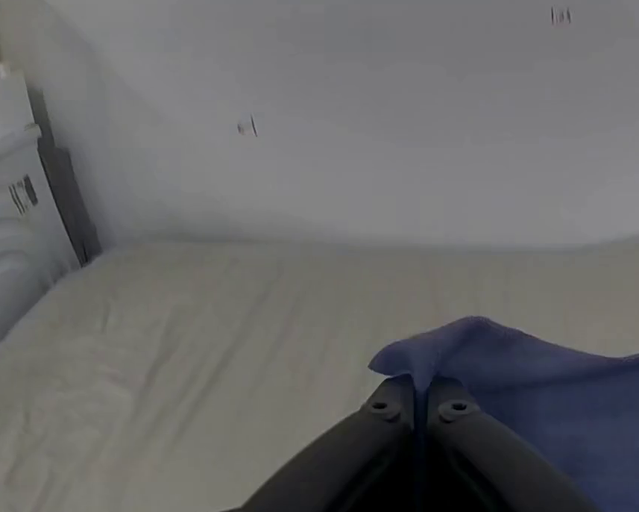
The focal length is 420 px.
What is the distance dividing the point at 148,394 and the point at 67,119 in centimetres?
85.1

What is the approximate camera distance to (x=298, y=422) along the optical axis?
0.54 meters

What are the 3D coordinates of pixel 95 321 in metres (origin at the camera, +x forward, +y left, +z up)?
(0.788, 0.452, -0.139)

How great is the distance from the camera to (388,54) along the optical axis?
2.343ft

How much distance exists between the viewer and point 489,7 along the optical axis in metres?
0.61

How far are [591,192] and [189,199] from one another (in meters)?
0.93

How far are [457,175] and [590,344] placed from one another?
423mm

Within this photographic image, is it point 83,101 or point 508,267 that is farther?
point 83,101

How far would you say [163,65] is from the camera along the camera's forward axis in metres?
0.87

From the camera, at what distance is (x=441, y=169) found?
0.80 metres

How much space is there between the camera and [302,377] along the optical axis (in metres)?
0.61

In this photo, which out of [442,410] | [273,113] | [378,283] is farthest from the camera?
[273,113]

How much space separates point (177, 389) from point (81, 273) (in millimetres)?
527

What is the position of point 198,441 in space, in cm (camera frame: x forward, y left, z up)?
(53.0, 16.9, -24.6)

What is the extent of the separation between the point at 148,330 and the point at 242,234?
0.37 metres

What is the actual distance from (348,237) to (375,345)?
362 millimetres

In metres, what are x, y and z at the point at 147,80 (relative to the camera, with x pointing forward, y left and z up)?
(0.902, 0.424, 0.390)

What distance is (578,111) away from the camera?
2.139 feet

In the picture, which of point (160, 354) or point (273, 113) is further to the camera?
point (273, 113)

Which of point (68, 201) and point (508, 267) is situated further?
point (68, 201)

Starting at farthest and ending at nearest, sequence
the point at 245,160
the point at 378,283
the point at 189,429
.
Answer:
the point at 245,160
the point at 378,283
the point at 189,429

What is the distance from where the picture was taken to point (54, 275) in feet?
3.42

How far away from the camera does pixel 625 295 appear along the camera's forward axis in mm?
586
